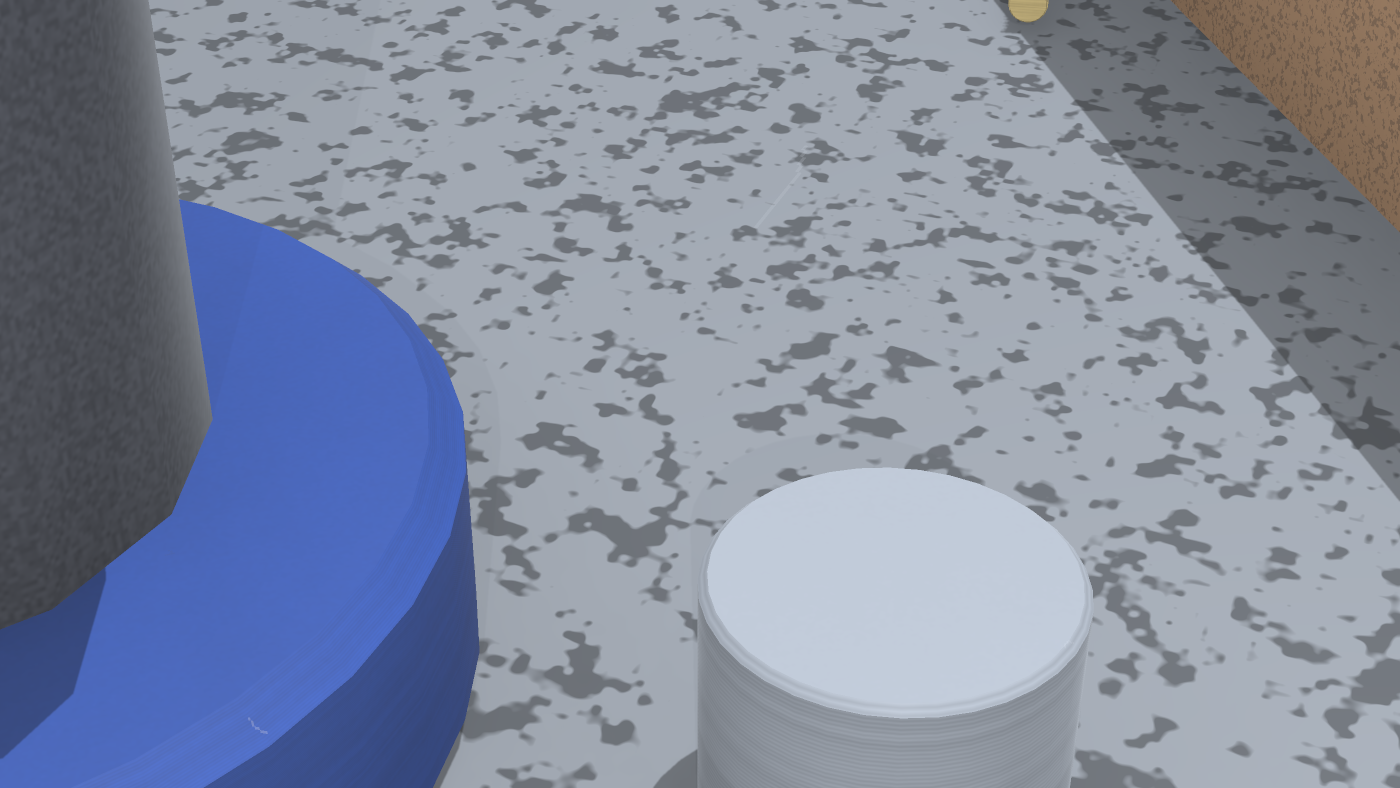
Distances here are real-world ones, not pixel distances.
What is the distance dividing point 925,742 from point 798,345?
12.6 cm

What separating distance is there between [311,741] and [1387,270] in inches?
8.17

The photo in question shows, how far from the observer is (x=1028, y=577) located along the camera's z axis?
218 millimetres

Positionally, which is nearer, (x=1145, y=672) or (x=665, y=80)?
(x=1145, y=672)

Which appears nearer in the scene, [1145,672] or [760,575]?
[760,575]

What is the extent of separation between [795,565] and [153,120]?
0.081m

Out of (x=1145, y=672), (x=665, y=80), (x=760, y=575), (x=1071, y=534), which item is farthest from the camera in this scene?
(x=665, y=80)

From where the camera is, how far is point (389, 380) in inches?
9.83

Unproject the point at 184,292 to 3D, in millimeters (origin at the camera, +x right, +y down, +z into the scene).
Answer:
(-56, -11, 230)

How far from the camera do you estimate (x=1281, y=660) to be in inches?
10.28

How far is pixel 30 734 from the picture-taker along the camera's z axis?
0.652ft

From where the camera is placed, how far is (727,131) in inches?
15.08

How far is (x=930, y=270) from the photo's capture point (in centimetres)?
34.1

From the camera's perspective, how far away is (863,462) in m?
0.296

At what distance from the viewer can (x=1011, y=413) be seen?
0.307 m

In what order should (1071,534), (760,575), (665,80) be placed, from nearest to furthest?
(760,575) → (1071,534) → (665,80)

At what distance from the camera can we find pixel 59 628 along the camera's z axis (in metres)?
0.212

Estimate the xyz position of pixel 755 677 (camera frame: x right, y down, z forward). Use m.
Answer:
(0.005, 0.028, 0.207)

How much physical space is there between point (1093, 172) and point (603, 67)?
0.098m

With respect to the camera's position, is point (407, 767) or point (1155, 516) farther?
point (1155, 516)

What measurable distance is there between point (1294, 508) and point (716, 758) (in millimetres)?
106

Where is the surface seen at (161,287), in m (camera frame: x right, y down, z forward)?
(-0.057, -0.011, 0.222)
